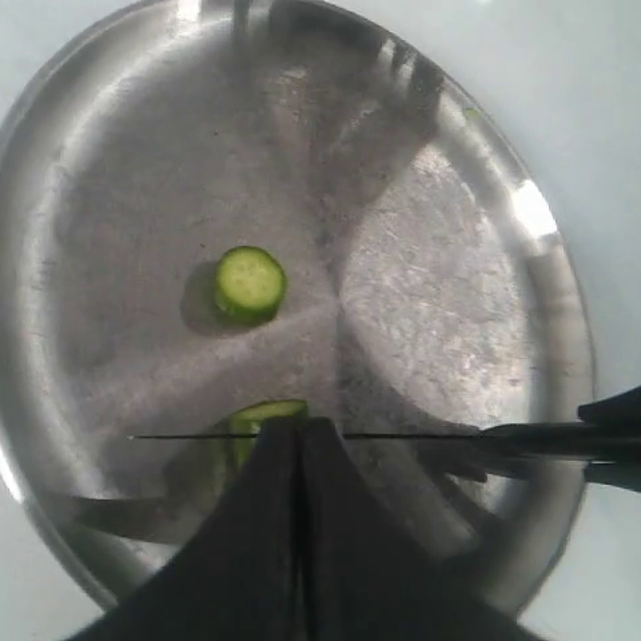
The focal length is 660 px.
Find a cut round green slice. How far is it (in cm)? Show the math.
Location: (249, 277)
Edges: (250, 247), (250, 325)
Apparent size = 325 - 247 = 78 px
Physical size ≈ 2.7 cm
Distance = focal length · physical size / apparent size = 660 · 2.7 / 78 = 22.8 cm
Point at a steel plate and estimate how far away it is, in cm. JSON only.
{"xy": [192, 130], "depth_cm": 24.7}
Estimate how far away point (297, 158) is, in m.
0.27
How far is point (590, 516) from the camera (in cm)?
28.0
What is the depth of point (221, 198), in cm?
24.4
